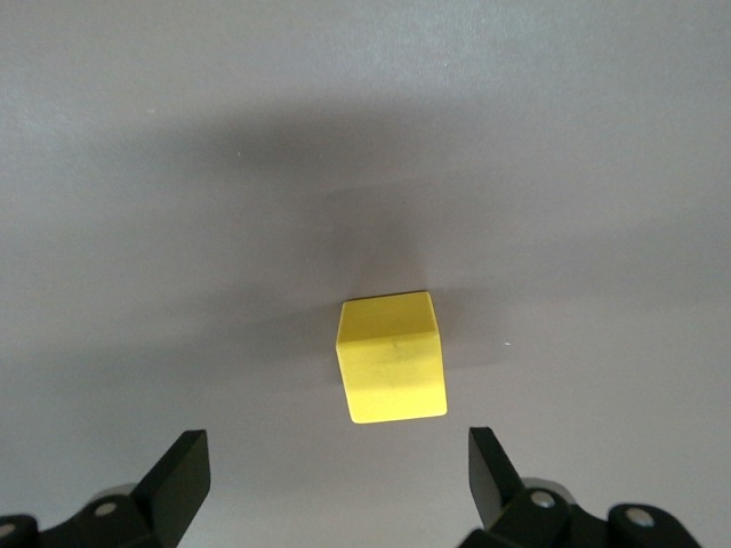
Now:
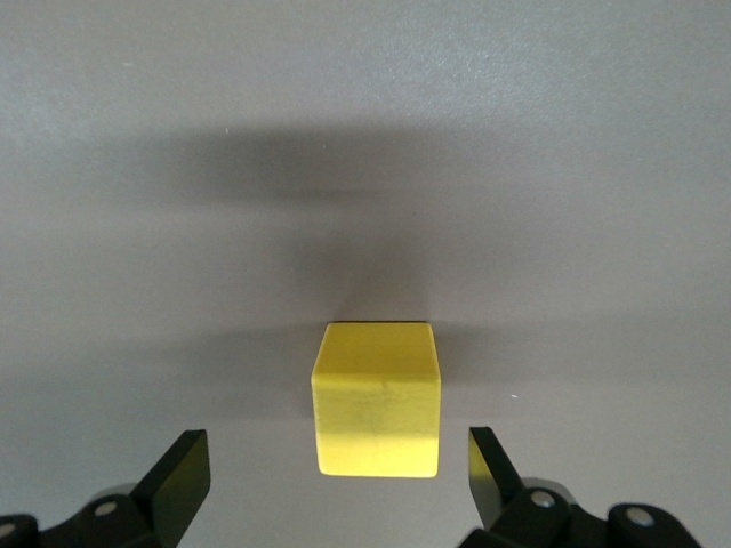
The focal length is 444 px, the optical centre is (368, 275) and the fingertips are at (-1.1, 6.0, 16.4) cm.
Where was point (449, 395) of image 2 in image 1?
[450, 349]
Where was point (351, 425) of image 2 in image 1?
[372, 380]
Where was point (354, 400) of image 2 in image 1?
[372, 360]
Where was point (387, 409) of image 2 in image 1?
[400, 364]
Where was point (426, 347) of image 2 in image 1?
[427, 312]
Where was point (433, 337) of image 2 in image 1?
[432, 303]
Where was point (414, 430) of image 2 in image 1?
[423, 379]
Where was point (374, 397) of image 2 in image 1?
[388, 356]
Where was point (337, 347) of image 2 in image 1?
[353, 321]
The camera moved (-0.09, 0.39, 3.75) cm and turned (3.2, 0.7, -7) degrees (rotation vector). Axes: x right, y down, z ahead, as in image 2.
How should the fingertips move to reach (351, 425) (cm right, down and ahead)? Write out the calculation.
Same point in image 1: (372, 380)
Lens distortion: small
Corrected for the turn = (372, 380) rotated by (-3.2, -0.7, 7) degrees = (352, 406)
Shift in y = 406 − 425 = -19 px
Pixels from centre = 406 − 275 = 131 px
Depth = (focal length × move down − pixels from centre × move ahead) ÷ shift = (444 × 0.39 − 131 × 3.75) ÷ (-19) = (173.16 − 491.25) ÷ (-19) = -318.09 ÷ (-19) = 16.7 cm
Right of the camera = (x − centre x) × depth ÷ focal length = (351 − 368) × 16.7 ÷ 444 = -0.6 cm
Down from the camera = (y − centre y) × depth ÷ focal length = (425 − 275) × 16.7 ÷ 444 = 5.6 cm
Offset = (right, down, depth) − fingertips = (-0.6, 5.6, 16.7) − (-1.1, 6.0, 16.4) = (0.5, -0.4, 0.3) cm
Between the fingers? yes
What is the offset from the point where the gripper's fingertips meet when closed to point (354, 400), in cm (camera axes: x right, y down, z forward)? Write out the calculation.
Same point in image 1: (372, 360)
Lens distortion: small
Corrected for the turn = (372, 360) rotated by (-3.2, -0.7, 7) degrees = (355, 385)
Shift in y = 385 − 400 = -15 px
Pixels from centre = 385 − 275 = 110 px
Depth = (focal length × move down − pixels from centre × move ahead) ÷ shift = (444 × 0.39 − 110 × 3.75) ÷ (-15) = (173.16 − 412.5) ÷ (-15) = -239.34 ÷ (-15) = 16.0 cm
Right of the camera = (x − centre x) × depth ÷ focal length = (354 − 368) × 16.0 ÷ 444 = -0.5 cm
Down from the camera = (y − centre y) × depth ÷ focal length = (400 − 275) × 16.0 ÷ 444 = 4.5 cm
Offset = (right, down, depth) − fingertips = (-0.5, 4.5, 16.0) − (-1.1, 6.0, 16.4) = (0.6, -1.5, -0.4) cm
Between the fingers? maybe
